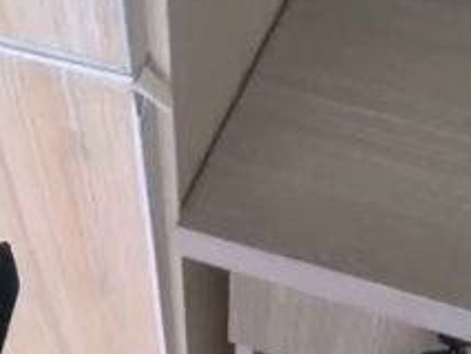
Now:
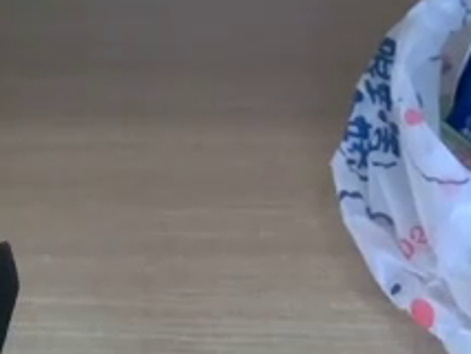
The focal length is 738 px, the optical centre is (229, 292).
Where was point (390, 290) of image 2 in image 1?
out of view
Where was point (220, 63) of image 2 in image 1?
out of view
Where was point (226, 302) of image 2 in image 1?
out of view
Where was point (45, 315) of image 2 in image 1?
out of view
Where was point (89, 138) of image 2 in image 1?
out of view
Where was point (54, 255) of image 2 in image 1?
out of view
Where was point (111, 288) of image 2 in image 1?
out of view
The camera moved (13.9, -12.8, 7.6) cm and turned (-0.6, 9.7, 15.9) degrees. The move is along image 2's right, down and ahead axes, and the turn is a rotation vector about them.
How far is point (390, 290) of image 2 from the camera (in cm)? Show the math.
Same point in image 1: out of view, so can't triangulate
Estimated depth ~ 38.3 cm
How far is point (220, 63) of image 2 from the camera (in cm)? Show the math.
Same point in image 1: out of view, so can't triangulate
Estimated depth ~ 49.1 cm
